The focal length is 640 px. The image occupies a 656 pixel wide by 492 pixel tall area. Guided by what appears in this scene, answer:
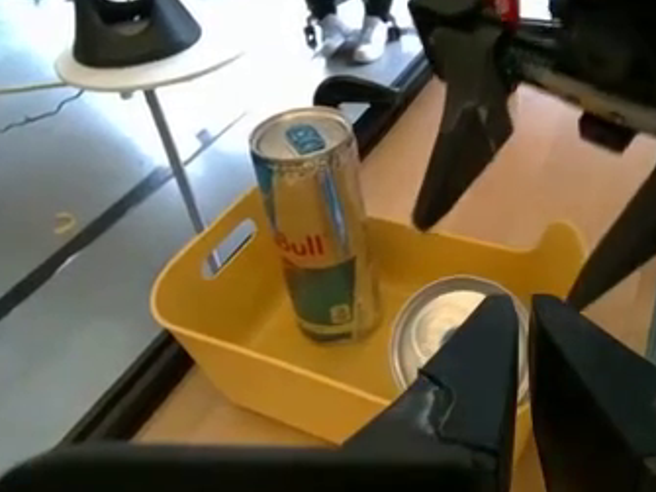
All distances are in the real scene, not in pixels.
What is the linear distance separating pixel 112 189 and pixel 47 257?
0.349m

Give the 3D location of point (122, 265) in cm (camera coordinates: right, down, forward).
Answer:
(-56.7, 5.2, 192.9)

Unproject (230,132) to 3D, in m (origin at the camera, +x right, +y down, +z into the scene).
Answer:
(-0.356, -0.431, 2.476)

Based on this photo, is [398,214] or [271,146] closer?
[271,146]

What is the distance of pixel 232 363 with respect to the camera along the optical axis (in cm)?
32.0

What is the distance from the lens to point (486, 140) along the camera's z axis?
0.261m

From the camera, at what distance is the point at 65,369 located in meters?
1.653

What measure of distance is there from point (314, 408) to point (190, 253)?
0.113 meters

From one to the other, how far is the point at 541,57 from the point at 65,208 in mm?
2161

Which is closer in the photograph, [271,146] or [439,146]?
[439,146]

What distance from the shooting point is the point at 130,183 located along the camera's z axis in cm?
226.7

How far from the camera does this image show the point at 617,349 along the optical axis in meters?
0.077

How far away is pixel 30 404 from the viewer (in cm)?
158.5

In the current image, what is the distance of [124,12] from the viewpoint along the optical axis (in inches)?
53.08

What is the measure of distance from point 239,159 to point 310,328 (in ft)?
6.453

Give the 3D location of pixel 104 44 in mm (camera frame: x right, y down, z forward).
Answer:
(-434, -403, 1335)

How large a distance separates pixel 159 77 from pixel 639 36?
1.172m

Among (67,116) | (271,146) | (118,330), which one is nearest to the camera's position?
(271,146)

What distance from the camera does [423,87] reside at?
634 mm

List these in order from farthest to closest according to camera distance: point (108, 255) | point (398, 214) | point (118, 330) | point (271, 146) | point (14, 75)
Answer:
point (14, 75) > point (108, 255) > point (118, 330) > point (398, 214) > point (271, 146)

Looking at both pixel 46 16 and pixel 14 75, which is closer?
pixel 14 75

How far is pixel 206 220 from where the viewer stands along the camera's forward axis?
2.052 metres

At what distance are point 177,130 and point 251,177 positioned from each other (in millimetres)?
507
